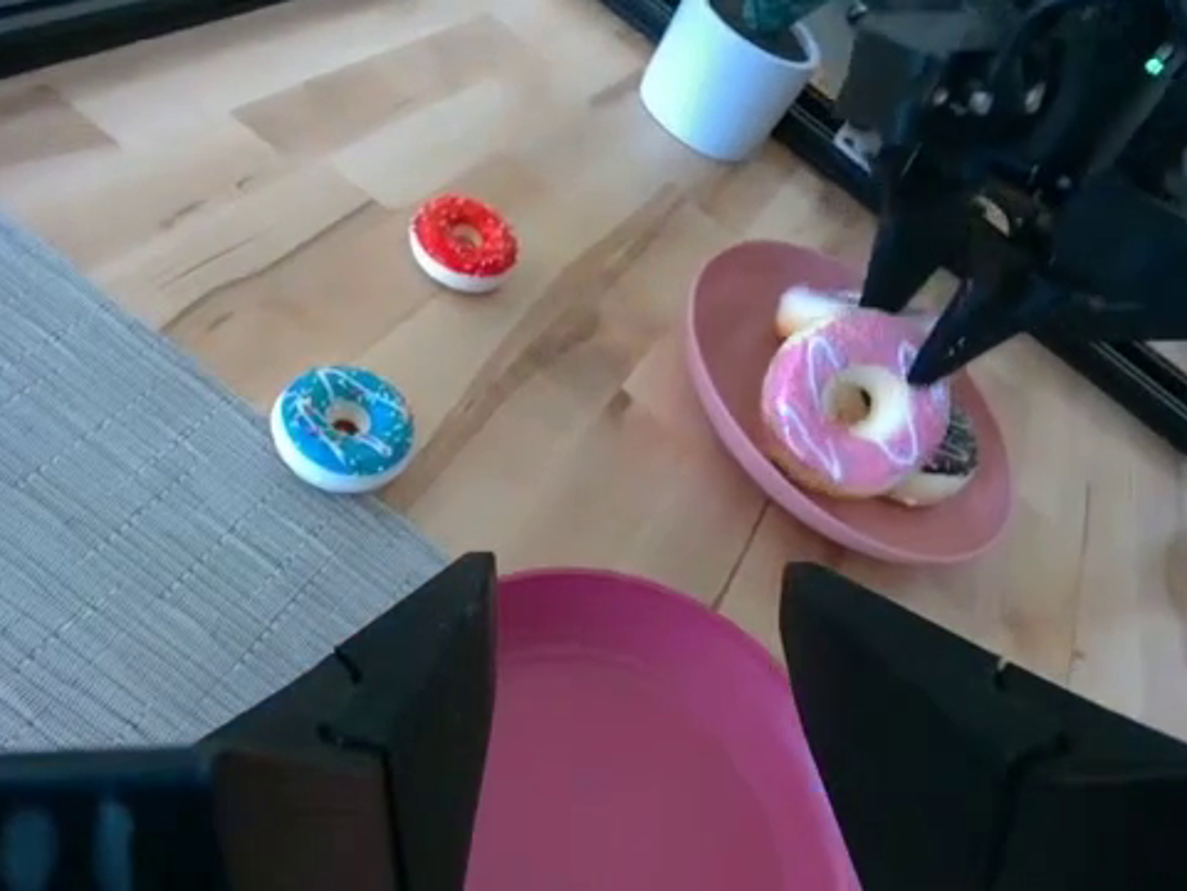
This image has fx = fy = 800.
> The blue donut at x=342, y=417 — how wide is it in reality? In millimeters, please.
47 millimeters
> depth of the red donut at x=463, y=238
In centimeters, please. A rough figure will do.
37 centimeters
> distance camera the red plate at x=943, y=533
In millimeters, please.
384 millimeters
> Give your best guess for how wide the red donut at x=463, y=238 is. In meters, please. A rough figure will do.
0.05 meters
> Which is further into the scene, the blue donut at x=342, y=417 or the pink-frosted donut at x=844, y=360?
the pink-frosted donut
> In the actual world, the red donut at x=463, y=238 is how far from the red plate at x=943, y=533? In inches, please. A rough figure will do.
11 inches
